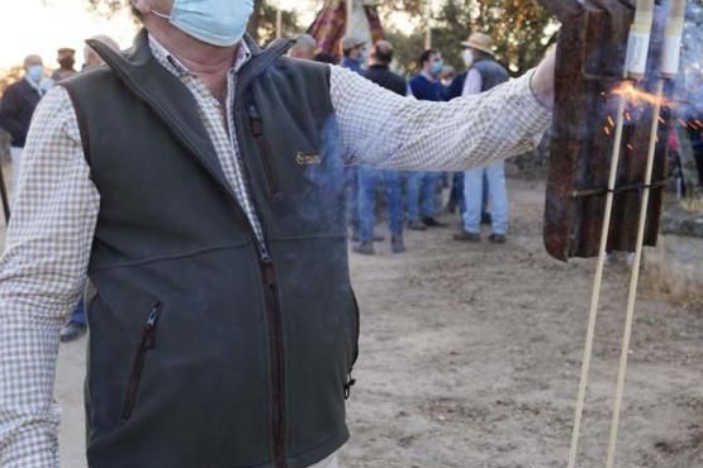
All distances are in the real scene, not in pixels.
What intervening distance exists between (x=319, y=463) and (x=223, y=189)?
0.61 meters

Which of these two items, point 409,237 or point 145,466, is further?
point 409,237

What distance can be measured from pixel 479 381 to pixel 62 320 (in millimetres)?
4540

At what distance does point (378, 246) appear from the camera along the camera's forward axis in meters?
11.8

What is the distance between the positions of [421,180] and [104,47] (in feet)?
36.6

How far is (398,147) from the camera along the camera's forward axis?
224 cm

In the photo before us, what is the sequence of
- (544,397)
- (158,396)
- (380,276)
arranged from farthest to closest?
(380,276)
(544,397)
(158,396)

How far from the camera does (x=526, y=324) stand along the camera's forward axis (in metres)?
7.80

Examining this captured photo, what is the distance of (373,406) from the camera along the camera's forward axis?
19.4 feet

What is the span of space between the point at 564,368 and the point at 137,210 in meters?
5.06

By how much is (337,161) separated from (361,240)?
906 centimetres

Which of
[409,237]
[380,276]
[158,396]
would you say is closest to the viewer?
[158,396]

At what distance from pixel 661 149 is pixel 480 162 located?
375 mm

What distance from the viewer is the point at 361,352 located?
7211mm

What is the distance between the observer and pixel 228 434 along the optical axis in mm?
1943

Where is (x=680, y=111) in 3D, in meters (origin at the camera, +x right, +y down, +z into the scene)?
(0.72, -0.27, 2.15)

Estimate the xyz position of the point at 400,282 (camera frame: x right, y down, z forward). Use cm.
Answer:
(47, 45, 958)

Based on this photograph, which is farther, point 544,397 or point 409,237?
point 409,237

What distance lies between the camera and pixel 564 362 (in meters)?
6.75

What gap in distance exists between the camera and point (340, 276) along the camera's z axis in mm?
2109

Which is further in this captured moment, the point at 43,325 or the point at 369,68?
the point at 369,68

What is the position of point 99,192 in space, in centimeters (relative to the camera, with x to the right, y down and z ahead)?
(-47, -8, 198)

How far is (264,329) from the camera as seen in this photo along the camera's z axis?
1954 mm
